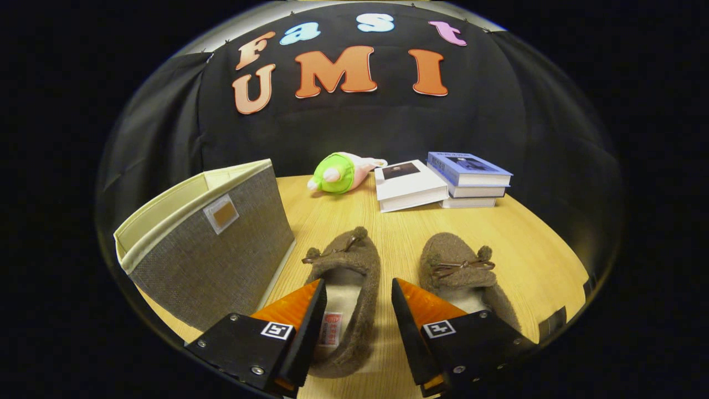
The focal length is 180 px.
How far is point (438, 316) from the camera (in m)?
0.079
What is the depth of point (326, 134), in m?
0.719
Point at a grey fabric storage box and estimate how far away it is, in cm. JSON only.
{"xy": [205, 241], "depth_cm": 11.2}
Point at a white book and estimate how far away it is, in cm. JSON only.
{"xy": [410, 186], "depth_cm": 40.4}
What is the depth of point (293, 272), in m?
0.243
